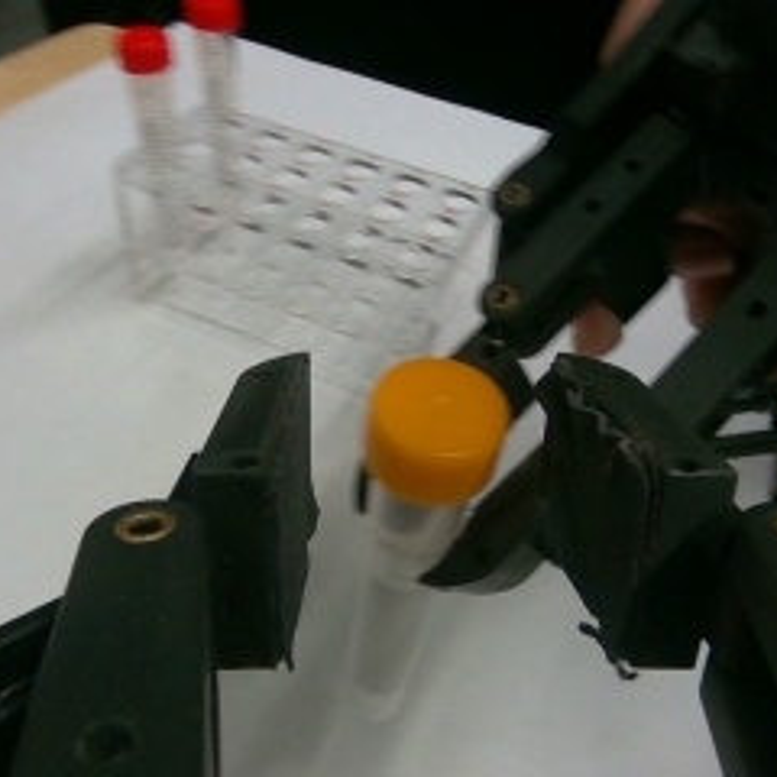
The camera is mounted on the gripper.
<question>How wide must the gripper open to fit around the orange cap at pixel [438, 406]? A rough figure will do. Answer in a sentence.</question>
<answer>The orange cap at pixel [438, 406] is approximately 2 cm in width.</answer>
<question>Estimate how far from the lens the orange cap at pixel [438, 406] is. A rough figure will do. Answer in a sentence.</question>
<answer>The range from the camera to the orange cap at pixel [438, 406] is 10 cm.</answer>
